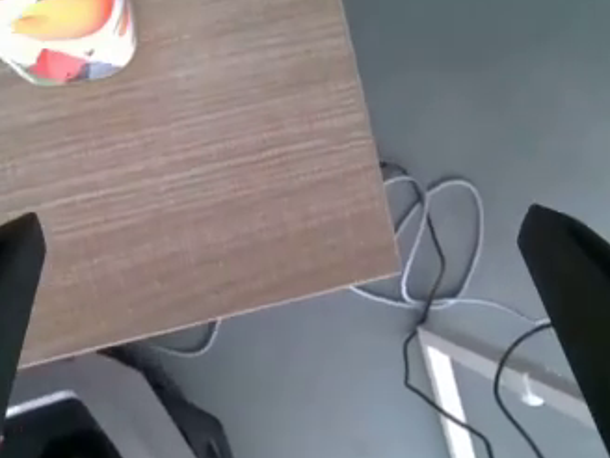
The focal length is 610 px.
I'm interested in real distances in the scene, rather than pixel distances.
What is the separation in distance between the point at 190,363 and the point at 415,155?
0.539 m

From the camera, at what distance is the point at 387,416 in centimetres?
110.1

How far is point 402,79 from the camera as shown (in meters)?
1.111

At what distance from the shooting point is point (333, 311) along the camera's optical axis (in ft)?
3.562

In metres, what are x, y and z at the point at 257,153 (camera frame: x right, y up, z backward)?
(-0.025, 0.039, -0.314)

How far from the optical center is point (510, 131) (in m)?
1.147

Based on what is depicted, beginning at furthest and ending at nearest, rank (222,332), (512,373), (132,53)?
(222,332) > (512,373) > (132,53)

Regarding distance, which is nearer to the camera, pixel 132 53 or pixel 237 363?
pixel 132 53

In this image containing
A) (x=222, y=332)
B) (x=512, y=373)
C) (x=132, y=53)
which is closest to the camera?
(x=132, y=53)

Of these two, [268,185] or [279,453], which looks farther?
[279,453]

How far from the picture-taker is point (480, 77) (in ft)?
3.734

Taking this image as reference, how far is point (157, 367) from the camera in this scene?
1.025m

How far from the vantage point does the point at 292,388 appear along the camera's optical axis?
3.506ft

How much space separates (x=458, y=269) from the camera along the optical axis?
3.694 ft

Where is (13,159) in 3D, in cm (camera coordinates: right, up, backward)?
(-14.5, 3.5, -29.0)

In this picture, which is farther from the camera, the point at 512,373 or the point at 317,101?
the point at 512,373

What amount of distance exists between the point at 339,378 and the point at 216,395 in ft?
0.721

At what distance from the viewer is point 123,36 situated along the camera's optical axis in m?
0.258

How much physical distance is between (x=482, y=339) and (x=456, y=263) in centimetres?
14.7

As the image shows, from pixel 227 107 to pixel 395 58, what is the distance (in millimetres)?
856

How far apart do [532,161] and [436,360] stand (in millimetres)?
398

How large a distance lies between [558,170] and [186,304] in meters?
1.011

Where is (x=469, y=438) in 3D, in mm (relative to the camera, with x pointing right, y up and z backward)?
(297, -382, -1131)
